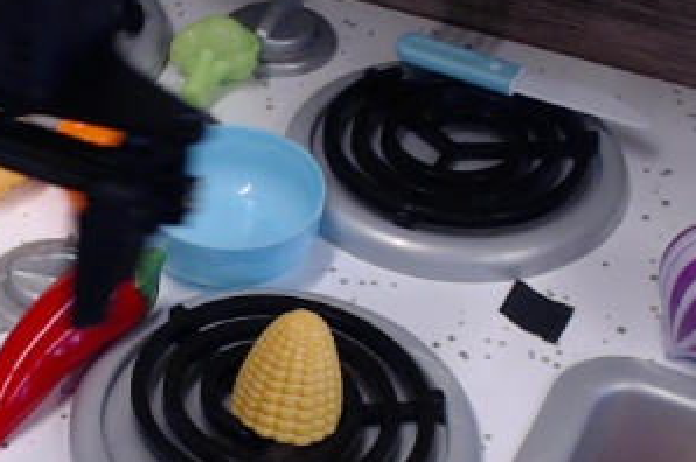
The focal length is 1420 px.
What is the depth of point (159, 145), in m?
0.345
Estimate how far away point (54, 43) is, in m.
0.329
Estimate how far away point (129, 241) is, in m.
0.349
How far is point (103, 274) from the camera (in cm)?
35.9
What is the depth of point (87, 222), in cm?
34.9
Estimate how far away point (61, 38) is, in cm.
33.2
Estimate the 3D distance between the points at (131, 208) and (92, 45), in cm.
4.4
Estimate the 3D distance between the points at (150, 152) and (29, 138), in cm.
3.4
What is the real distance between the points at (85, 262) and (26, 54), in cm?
5.6
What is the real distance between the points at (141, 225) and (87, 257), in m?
0.016
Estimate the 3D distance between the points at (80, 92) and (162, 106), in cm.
2.0
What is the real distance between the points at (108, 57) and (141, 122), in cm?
2.9
